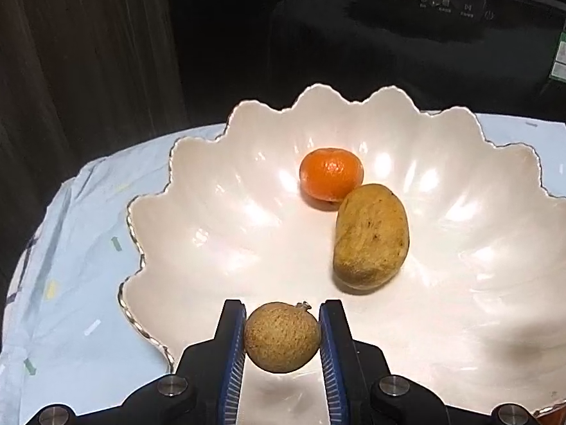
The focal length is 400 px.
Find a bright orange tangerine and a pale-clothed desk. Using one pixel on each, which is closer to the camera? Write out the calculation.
Bright orange tangerine: at (330, 175), depth: about 27.4 cm
Pale-clothed desk: at (69, 308), depth: about 23.9 cm
Compare the depths: 23.9 < 27.4
Closer to the camera: pale-clothed desk
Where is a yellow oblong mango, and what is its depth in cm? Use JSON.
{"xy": [372, 238], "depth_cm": 23.7}
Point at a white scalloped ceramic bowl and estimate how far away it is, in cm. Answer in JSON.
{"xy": [223, 238], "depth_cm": 26.4}
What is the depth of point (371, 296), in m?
0.244
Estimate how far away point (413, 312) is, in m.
0.235
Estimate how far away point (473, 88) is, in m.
0.458
